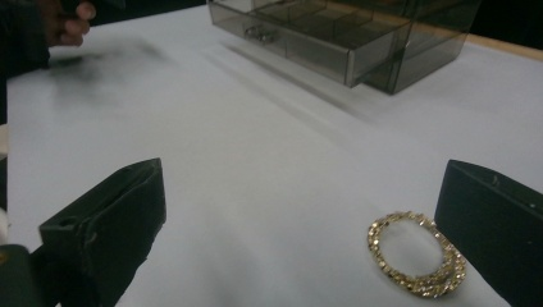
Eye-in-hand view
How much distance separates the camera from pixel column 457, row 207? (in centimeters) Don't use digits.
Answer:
Eight centimetres
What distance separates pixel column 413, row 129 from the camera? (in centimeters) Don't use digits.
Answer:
Twenty-three centimetres
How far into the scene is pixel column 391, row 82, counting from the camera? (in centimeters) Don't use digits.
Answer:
Twenty-seven centimetres
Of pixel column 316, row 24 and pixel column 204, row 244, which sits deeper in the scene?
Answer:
Pixel column 316, row 24
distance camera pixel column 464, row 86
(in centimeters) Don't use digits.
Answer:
Twenty-eight centimetres
